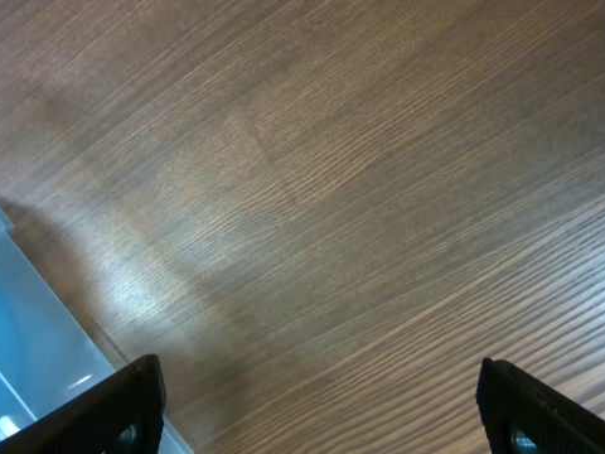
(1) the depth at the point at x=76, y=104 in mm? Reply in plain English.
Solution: Maybe 364mm.
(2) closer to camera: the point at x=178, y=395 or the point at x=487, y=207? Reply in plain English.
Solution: The point at x=487, y=207 sits closer.
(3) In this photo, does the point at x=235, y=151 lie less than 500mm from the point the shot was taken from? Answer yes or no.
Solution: yes
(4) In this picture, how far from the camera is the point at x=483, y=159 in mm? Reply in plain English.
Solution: The camera is 303mm from the point at x=483, y=159.
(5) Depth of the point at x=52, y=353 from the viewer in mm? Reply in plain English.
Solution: About 342mm from the camera.
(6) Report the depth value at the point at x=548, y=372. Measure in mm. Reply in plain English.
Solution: About 307mm.
